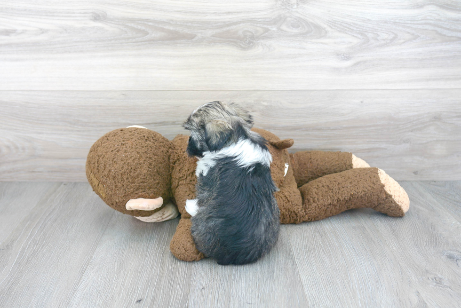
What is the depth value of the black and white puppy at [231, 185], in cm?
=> 65.4 cm.
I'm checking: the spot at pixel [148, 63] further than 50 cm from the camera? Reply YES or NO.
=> YES.
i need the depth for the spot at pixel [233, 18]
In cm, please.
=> 81.0 cm.
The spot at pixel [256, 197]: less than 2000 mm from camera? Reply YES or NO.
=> YES.
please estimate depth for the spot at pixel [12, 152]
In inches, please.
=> 36.0 in.
